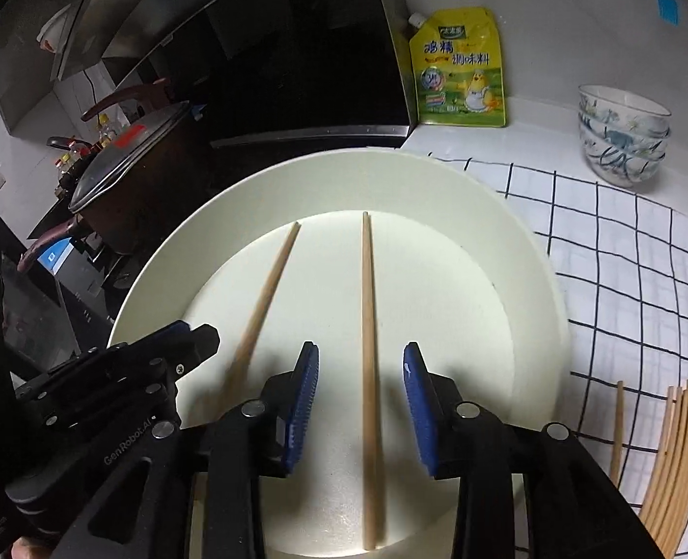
* **more distant of the wide cream bowl at (545, 272) / the surface at (602, 222):** surface at (602, 222)
* **viewer distance to the surface at (482, 467) (centimeters):** 5.4
* **the surface at (529, 145) distance from viewpoint (centimeters):** 30.4
* **viewer distance to the surface at (491, 398) (centimeters):** 14.2
* **depth reading for the surface at (197, 272) (centimeters):** 25.7
* **the surface at (340, 105) camera range (centimeters):** 40.0
